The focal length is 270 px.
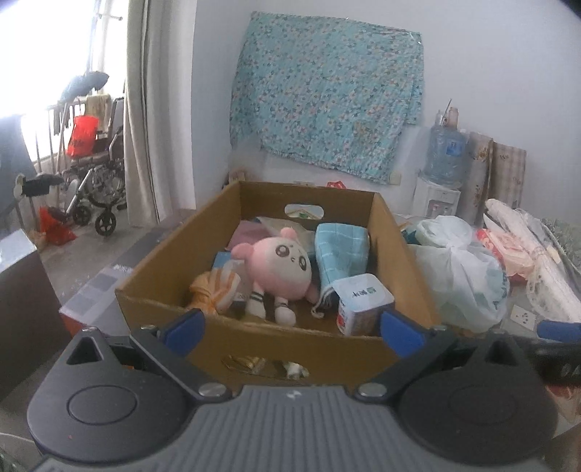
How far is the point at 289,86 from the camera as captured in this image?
1613 mm

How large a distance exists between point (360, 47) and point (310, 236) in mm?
1679

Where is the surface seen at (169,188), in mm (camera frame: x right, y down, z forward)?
(-746, -369, 1506)

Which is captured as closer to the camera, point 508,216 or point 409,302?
point 409,302

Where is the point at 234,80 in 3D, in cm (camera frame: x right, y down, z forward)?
(-41.4, -118.8, 162.4)

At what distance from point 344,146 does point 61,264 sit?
6.455 ft

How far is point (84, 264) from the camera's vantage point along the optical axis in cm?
119.1

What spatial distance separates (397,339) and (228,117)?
1.915m

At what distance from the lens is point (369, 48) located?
140.8 centimetres

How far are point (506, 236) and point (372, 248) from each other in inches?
15.09

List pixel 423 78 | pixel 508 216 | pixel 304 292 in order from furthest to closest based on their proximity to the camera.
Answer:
pixel 423 78
pixel 508 216
pixel 304 292

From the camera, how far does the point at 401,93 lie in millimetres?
1509

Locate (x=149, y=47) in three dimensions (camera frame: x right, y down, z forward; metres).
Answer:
(-0.790, -1.112, 1.039)

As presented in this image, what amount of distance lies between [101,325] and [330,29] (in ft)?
6.536

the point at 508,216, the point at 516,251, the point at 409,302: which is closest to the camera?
the point at 409,302

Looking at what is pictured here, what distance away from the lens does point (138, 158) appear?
133.2 centimetres

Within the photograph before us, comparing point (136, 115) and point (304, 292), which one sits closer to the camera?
point (304, 292)

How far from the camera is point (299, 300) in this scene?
0.389m

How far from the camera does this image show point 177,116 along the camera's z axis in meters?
1.300

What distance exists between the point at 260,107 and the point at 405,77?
1.023 m

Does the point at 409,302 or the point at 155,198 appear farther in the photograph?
the point at 155,198

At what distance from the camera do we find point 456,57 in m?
1.281

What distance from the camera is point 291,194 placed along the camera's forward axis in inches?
21.09
